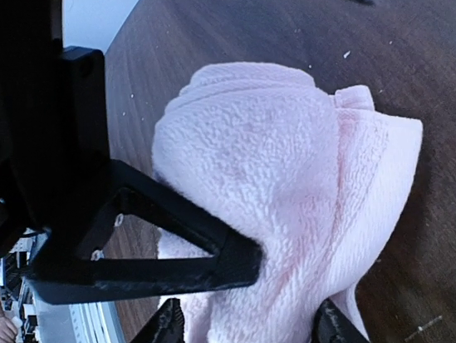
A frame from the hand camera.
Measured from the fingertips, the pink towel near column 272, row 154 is 6 cm away.
